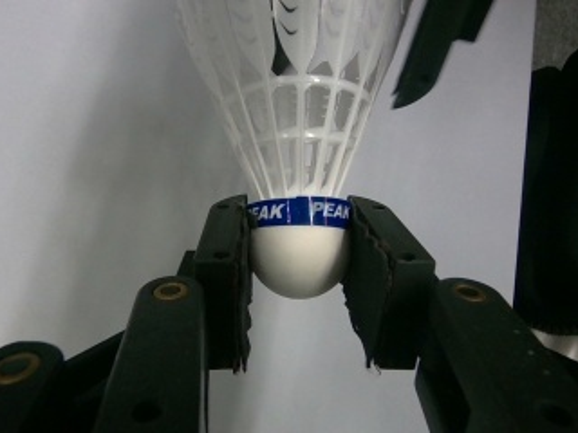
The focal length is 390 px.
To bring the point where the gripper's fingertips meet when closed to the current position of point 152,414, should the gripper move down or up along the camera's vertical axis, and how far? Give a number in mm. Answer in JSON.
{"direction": "down", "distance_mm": 18}

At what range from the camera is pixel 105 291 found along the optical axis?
0.556 ft

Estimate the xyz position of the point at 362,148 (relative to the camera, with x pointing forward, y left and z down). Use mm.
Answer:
(198, -36, -34)

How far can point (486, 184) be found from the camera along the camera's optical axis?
200mm

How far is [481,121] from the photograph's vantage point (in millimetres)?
208

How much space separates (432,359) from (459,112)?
0.547ft

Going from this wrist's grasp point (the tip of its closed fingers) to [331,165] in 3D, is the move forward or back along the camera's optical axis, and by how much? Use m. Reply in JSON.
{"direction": "back", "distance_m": 0.019}

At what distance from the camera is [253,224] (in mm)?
99

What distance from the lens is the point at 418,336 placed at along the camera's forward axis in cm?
8.2

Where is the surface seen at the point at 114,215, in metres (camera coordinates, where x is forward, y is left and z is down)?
(0.177, 0.081, 0.000)

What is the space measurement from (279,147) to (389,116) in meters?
0.13

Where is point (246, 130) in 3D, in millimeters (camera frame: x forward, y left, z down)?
(94, 10, -21)

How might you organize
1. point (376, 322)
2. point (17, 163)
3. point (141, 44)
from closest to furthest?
point (376, 322) < point (17, 163) < point (141, 44)

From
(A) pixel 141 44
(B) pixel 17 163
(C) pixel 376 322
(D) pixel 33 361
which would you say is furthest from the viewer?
(A) pixel 141 44

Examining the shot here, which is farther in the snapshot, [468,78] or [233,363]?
[468,78]

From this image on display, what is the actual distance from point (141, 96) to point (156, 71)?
1.6cm

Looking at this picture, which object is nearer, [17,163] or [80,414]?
[80,414]

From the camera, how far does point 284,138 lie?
9.1 centimetres

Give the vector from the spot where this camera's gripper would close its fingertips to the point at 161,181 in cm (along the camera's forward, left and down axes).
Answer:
(6.9, 6.2, -2.4)

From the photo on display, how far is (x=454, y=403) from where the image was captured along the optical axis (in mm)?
68

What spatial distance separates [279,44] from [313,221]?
0.04 meters

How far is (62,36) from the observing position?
0.637 feet

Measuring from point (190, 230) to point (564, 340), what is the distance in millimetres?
191

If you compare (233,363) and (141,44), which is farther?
(141,44)

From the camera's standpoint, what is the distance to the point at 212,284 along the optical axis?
0.08m

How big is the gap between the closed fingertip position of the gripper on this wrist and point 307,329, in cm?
7.5

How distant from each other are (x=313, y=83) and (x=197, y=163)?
112 mm
